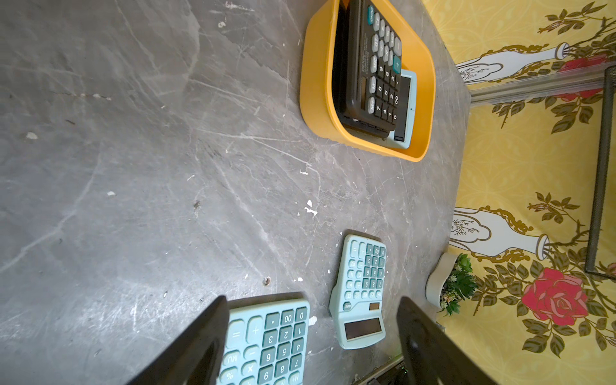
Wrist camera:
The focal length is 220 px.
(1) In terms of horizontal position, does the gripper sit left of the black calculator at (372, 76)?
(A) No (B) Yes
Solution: B
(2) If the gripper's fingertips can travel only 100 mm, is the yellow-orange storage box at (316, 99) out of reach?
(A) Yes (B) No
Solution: A
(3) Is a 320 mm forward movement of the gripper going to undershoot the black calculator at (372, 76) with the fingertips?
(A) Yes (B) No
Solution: B
